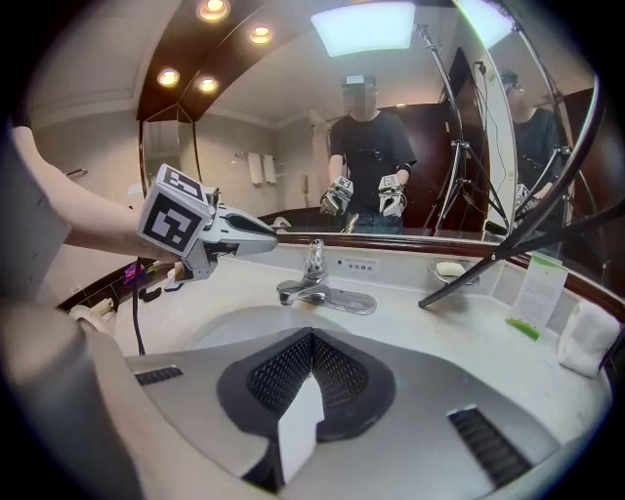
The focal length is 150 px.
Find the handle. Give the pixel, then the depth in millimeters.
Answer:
[314,255], 306 millimeters

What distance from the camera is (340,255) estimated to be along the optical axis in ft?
1.30

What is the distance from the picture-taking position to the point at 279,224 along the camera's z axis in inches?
68.87

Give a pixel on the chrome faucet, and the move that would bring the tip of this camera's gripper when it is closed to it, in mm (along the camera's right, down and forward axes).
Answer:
(314, 278), offset (9, 2, 208)

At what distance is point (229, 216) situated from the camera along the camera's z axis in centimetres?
21.2

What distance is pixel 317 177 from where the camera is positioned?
1776mm

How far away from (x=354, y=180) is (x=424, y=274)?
799 millimetres

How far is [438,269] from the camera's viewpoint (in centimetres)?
24.5

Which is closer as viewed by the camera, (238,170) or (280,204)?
(238,170)

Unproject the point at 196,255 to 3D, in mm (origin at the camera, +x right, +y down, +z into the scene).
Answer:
(-142, 2, 152)

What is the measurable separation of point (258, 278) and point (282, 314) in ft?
0.70

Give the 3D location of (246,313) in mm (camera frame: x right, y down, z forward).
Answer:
(-169, 152, 337)

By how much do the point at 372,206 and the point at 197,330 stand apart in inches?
41.19

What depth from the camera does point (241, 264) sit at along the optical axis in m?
0.63

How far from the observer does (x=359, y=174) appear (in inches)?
34.07

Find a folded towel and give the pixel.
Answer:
[586,337]

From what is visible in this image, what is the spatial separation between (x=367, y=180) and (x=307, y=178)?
1.18 meters

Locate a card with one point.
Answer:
[542, 288]

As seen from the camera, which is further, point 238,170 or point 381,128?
point 238,170

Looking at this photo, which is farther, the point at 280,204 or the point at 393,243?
the point at 280,204

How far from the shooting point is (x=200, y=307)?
14.37 inches
